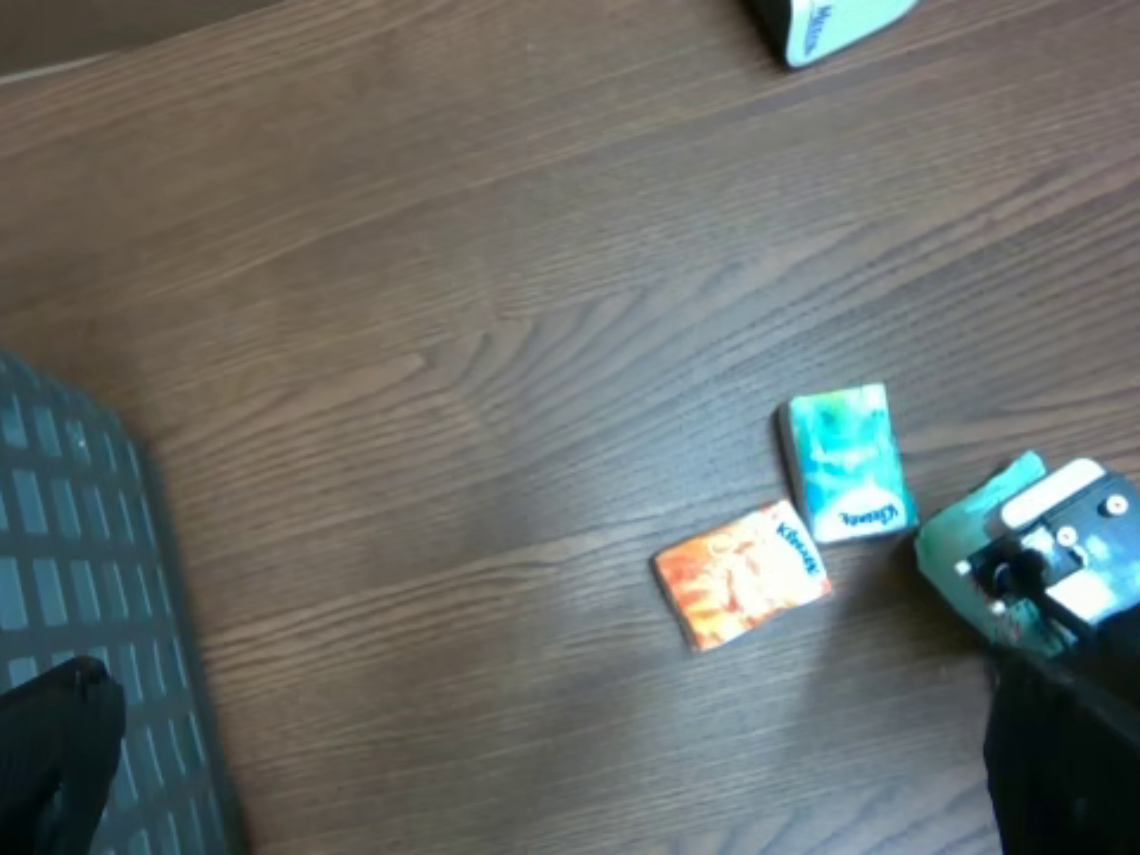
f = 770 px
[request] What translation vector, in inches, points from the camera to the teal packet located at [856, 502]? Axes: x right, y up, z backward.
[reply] (6.3, -1.4, -14.8)
